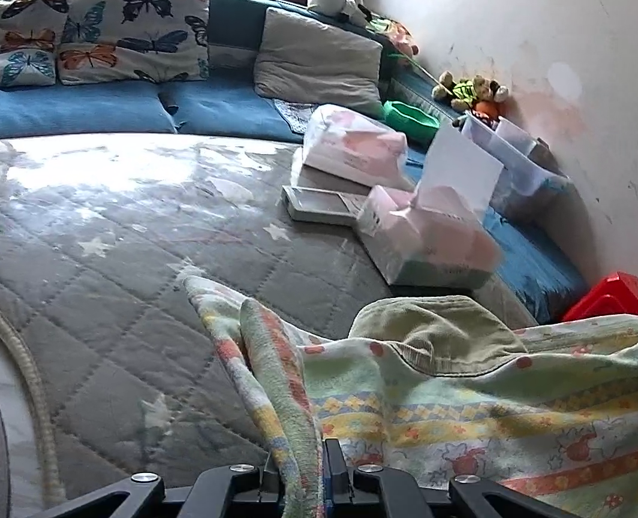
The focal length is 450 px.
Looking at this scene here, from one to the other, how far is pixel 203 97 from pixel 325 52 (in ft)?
2.162

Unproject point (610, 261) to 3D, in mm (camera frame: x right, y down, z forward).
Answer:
(1106, -40, 1438)

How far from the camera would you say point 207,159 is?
18.10 inches

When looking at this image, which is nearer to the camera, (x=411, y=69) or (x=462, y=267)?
(x=462, y=267)

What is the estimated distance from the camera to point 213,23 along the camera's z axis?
1670mm

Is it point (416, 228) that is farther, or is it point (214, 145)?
point (214, 145)

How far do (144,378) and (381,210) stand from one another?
25.7 cm

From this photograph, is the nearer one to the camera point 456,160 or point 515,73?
point 456,160

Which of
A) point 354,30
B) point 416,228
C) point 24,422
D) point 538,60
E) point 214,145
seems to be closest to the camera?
point 24,422

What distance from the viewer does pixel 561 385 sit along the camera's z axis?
22.7cm

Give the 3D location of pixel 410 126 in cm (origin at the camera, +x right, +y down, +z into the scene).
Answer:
(37.6, -55.9, 177.8)

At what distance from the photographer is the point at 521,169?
151.4 cm

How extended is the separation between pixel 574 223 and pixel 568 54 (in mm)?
737

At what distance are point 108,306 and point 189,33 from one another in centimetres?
164.6

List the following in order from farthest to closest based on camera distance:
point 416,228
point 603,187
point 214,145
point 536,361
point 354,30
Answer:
point 354,30
point 603,187
point 214,145
point 416,228
point 536,361

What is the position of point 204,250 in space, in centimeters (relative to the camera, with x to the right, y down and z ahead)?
(-8.9, -0.8, 34.3)

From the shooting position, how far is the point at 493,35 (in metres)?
1.850

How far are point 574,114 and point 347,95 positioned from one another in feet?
3.179

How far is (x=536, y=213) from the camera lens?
1.645 meters

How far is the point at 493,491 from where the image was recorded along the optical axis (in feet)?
0.270

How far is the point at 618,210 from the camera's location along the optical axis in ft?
4.626

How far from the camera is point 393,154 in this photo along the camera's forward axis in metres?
0.528

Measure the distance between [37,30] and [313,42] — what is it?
3.762 feet
